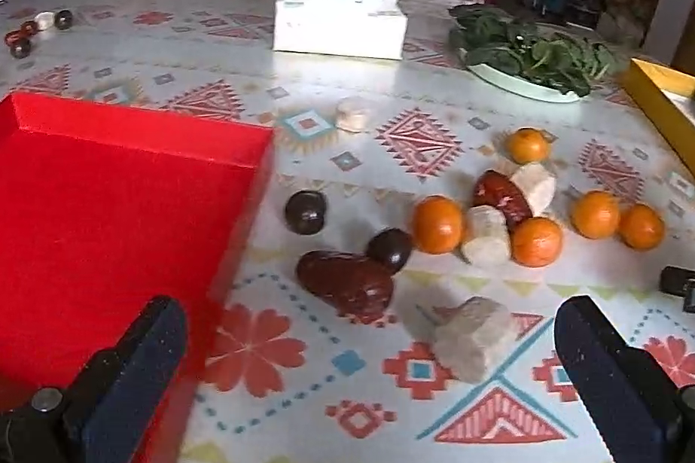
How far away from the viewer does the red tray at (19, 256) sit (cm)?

20.5 cm

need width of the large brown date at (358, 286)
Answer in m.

0.027 m

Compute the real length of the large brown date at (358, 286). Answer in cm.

4.8 cm

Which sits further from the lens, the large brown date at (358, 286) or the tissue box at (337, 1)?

the tissue box

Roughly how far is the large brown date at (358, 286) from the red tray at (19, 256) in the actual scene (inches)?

7.6 in

